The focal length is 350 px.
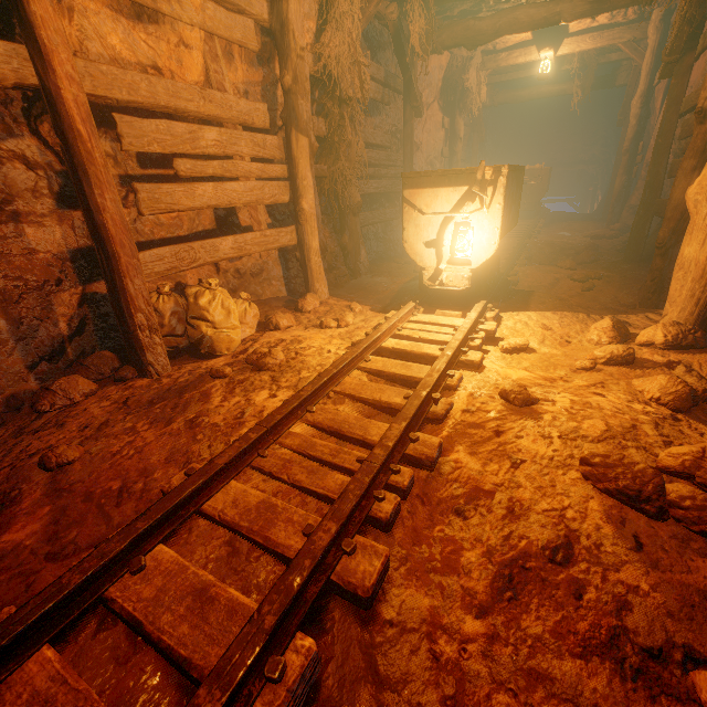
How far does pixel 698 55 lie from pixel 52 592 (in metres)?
8.44

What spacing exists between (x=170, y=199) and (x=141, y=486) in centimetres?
255

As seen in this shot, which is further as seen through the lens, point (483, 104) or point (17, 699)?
point (483, 104)

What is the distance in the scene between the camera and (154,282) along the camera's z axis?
12.4 feet

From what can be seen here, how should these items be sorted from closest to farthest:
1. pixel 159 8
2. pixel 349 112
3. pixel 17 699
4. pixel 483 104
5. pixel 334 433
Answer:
1. pixel 17 699
2. pixel 334 433
3. pixel 159 8
4. pixel 349 112
5. pixel 483 104

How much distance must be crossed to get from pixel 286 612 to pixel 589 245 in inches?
325

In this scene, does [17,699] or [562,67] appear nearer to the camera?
[17,699]

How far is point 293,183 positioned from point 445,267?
230 cm

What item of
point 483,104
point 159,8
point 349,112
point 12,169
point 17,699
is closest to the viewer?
point 17,699

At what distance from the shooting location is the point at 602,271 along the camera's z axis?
5516 mm

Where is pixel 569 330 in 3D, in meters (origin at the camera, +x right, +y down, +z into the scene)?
(2.18, -0.23, 3.57)

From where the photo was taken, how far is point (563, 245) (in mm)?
7320

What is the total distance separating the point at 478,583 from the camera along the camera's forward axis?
54.3 inches

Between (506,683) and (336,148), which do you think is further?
(336,148)

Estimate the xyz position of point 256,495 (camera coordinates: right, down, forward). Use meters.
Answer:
(-0.47, 0.69, 1.71)

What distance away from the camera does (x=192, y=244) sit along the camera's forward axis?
137 inches

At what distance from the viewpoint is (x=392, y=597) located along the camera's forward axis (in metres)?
1.38

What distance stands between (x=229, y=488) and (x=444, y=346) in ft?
6.80

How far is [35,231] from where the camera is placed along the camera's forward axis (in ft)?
9.41

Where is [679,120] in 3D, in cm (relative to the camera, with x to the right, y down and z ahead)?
(594, -423, 643)

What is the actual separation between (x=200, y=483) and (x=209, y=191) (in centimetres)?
303

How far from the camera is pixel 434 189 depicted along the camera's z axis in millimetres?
3521

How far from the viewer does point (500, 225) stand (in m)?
3.38
